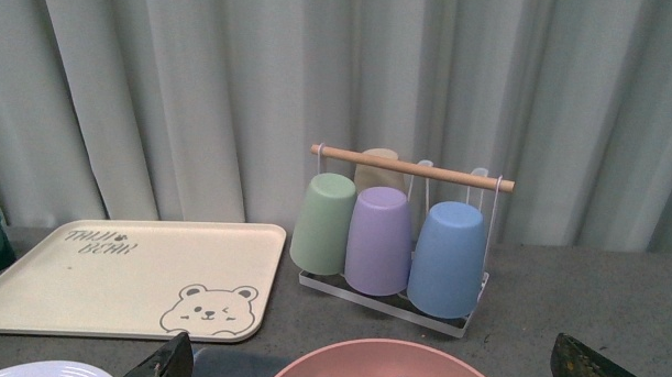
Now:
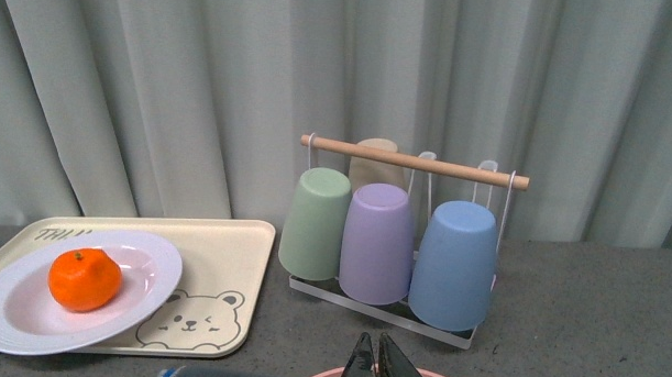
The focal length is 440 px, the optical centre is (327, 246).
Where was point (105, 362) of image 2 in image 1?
[133, 345]
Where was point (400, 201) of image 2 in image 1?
[400, 202]
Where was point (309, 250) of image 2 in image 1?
[318, 246]
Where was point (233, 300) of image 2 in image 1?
[248, 294]
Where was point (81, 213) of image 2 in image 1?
[107, 217]
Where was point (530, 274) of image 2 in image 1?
[521, 273]
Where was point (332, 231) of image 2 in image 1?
[339, 229]
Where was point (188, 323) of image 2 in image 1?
[207, 313]
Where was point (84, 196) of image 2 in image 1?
[110, 200]
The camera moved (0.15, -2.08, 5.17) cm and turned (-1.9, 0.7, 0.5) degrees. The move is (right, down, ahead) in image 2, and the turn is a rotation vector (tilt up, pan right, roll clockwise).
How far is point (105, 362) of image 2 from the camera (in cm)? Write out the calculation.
In image 1: (133, 345)
Lens distortion: small
Without the rotation = (133, 345) rotated by (1.9, -0.7, -0.5) degrees = (129, 332)
Disparity in y = 332 - 362 = -30 px
Pixels from centre = 332 - 246 = 86 px
Depth = (focal length × move down - pixels from centre × move ahead) / disparity = (440 × (-2.08) - 86 × 5.17) / (-30) = (-915.2 - 444.62) / (-30) = -1359.82 / (-30) = 45.3 cm
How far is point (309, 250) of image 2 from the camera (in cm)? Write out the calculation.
In image 1: (318, 246)
Lens distortion: small
Without the rotation = (318, 246) rotated by (1.9, -0.7, -0.5) degrees = (313, 232)
Disparity in y = 232 - 250 = -18 px
Pixels from centre = 232 - 246 = -14 px
Depth = (focal length × move down - pixels from centre × move ahead) / disparity = (440 × (-2.08) - (-14) × 5.17) / (-18) = (-915.2 - (-72.38)) / (-18) = -842.82 / (-18) = 46.8 cm
